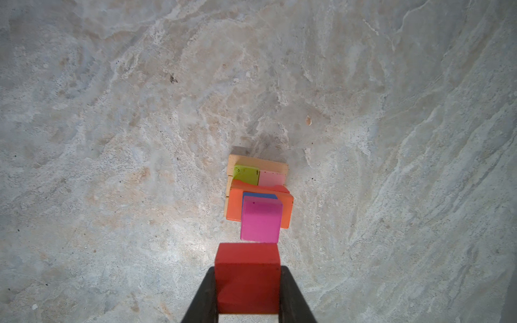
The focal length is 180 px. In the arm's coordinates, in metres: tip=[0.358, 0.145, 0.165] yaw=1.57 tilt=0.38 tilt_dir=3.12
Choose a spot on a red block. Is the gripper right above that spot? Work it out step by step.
Red block: at (246, 263)
Going straight down, the gripper lands at: (246, 278)
Gap right in the picture ≈ 0.000 m
Gap up in the picture ≈ 0.014 m
Picture right, in the arm's axes = (cos(yaw), sin(yaw)) = (cos(1.57), sin(1.57)) = (0.001, 1.000)
Picture up, in the arm's axes = (-sin(yaw), cos(yaw)) = (-1.000, 0.001)
Move = gap right × picture right + gap up × picture up = 0.000 × (0.001, 1.000) + 0.014 × (-1.000, 0.001) = (-0.014, 0.000) m
Target = tip + move = (0.358, 0.145) + (-0.014, 0.000) = (0.344, 0.145) m
Distance to move = √((-0.014)² + 0.000²) = 0.014 m
Lined up (within 0.02 m)? 0.014 < 0.02, so yes
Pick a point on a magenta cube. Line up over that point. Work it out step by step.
Magenta cube: at (261, 219)
Going straight down, the gripper lands at: (246, 278)
Gap right in the picture ≈ 0.011 m
Gap up in the picture ≈ 0.014 m
Picture right, in the arm's axes = (cos(yaw), sin(yaw)) = (cos(1.57), sin(1.57)) = (0.001, 1.000)
Picture up, in the arm's axes = (-sin(yaw), cos(yaw)) = (-1.000, 0.001)
Move = gap right × picture right + gap up × picture up = 0.011 × (0.001, 1.000) + 0.014 × (-1.000, 0.001) = (-0.014, 0.011) m
Target = tip + move = (0.358, 0.145) + (-0.014, 0.011) = (0.344, 0.156) m
Distance to move = √((-0.014)² + 0.011²) = 0.018 m
Lined up already (within 0.02 m)? 0.018 < 0.02, so yes
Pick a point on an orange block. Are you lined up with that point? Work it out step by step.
Orange block: at (239, 187)
Going straight down, the gripper lands at: (246, 278)
Gap right in the picture ≈ -0.006 m
Gap up in the picture ≈ 0.032 m
Picture right, in the arm's axes = (cos(yaw), sin(yaw)) = (cos(1.57), sin(1.57)) = (0.001, 1.000)
Picture up, in the arm's axes = (-sin(yaw), cos(yaw)) = (-1.000, 0.001)
Move = gap right × picture right + gap up × picture up = -0.006 × (0.001, 1.000) + 0.032 × (-1.000, 0.001) = (-0.032, -0.006) m
Target = tip + move = (0.358, 0.145) + (-0.032, -0.006) = (0.326, 0.139) m
Distance to move = √((-0.032)² + (-0.006)²) = 0.033 m
Lined up (within 0.02 m)? 0.033 ≥ 0.02, so no
